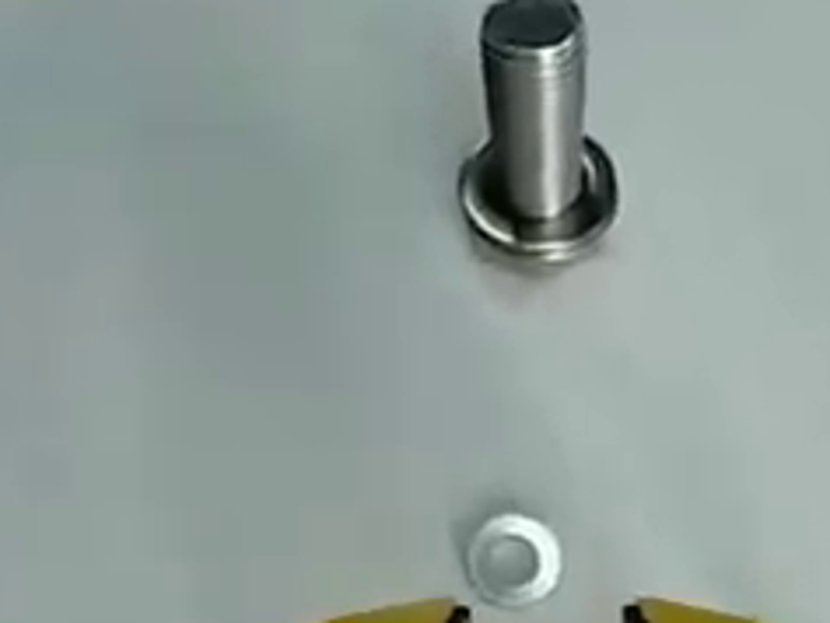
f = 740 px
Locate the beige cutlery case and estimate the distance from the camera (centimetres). I can't find the beige cutlery case in this picture.
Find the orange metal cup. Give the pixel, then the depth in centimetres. I'd need a view that shows the orange metal cup, and this one doesn't.
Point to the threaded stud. (537, 124)
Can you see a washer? yes
